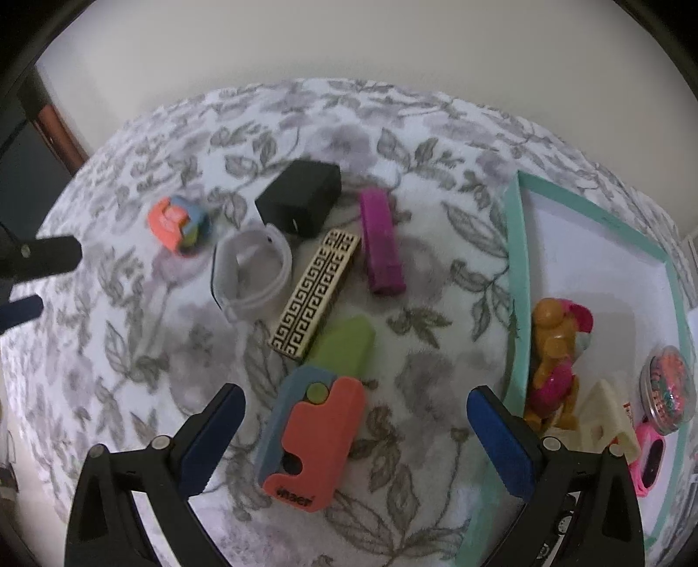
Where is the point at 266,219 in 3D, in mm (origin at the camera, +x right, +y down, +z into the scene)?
(-58, -59, 167)

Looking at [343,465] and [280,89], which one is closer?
[343,465]

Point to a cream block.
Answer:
[604,419]

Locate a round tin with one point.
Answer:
[668, 393]

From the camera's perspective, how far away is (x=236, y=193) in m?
0.194

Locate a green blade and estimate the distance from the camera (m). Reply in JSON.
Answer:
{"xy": [345, 345], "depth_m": 0.132}

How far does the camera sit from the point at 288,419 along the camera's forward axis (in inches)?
4.40

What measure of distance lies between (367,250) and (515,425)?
0.396ft

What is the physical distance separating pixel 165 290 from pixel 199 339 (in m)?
0.056

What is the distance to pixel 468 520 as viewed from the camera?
0.334 ft

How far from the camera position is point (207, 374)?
140 millimetres

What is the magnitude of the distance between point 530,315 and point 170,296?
0.739 ft

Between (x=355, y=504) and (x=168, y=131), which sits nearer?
(x=355, y=504)

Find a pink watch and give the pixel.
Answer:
(650,462)

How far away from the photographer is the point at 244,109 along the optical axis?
0.263 meters

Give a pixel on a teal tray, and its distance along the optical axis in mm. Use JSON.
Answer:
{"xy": [517, 279], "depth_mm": 135}

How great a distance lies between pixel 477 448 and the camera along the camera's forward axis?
0.118 metres

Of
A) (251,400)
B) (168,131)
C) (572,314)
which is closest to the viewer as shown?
(572,314)

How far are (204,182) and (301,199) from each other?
13.6 centimetres

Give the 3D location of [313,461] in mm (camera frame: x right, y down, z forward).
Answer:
(-18, 68, 105)

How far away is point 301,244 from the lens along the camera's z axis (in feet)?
0.557

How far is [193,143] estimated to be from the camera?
0.795ft

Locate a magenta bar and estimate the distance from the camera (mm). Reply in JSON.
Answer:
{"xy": [380, 242], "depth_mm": 156}
